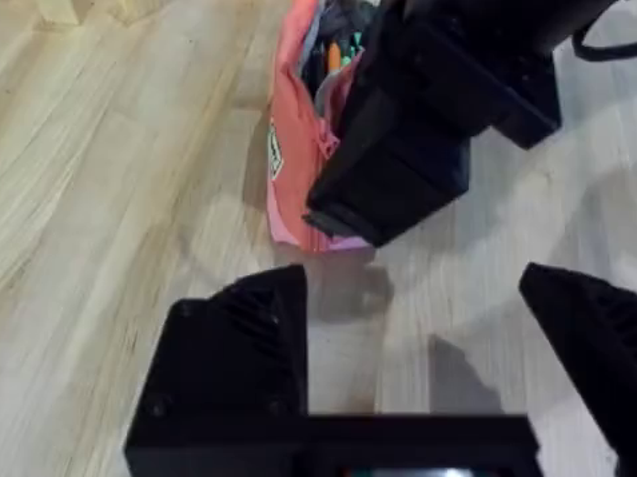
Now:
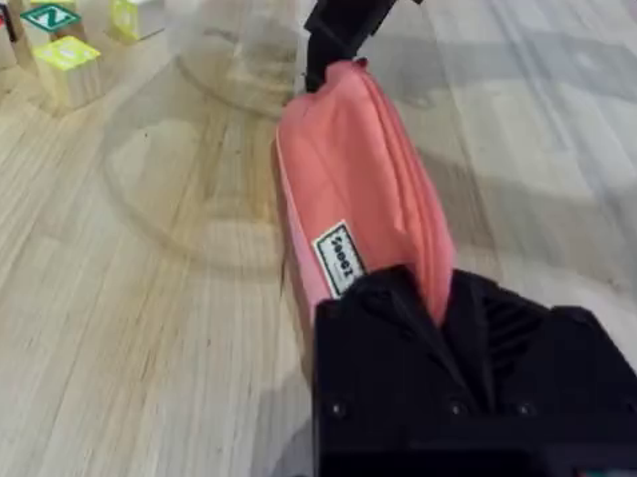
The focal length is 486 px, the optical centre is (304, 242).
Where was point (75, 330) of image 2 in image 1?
[133, 173]
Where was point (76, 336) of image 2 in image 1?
[134, 176]
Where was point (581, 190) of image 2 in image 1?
hidden
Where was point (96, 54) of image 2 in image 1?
out of view
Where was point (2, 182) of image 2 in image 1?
[88, 72]
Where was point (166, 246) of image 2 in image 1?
[198, 124]
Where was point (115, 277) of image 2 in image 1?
[161, 142]
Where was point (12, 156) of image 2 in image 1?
[95, 54]
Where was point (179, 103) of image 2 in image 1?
[219, 15]
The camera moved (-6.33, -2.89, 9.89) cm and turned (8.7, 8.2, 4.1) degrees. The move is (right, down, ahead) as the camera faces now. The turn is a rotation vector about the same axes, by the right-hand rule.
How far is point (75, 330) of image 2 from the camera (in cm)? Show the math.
Same point in image 1: (133, 173)
Lens distortion: small
With the camera's turn undone = (133, 173) rotated by (-8.7, -8.2, -4.1) degrees = (50, 261)
Disparity in y = 261 - 330 = -69 px
Pixels from centre = 261 - 242 = 19 px
Depth = (focal length * move down - pixels from centre * move ahead) / disparity = (486 * (-2.89) - 19 * 9.89) / (-69) = (-1404.54 - 187.91) / (-69) = -1592.45 / (-69) = 23.1 cm
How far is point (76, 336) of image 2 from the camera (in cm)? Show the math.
Same point in image 1: (134, 176)
Lens distortion: small
With the camera's turn undone = (134, 176) rotated by (-8.7, -8.2, -4.1) degrees = (51, 264)
Disparity in y = 264 - 336 = -72 px
Pixels from centre = 264 - 242 = 22 px
Depth = (focal length * move down - pixels from centre * move ahead) / disparity = (486 * (-2.89) - 22 * 9.89) / (-72) = (-1404.54 - 217.58) / (-72) = -1622.12 / (-72) = 22.5 cm
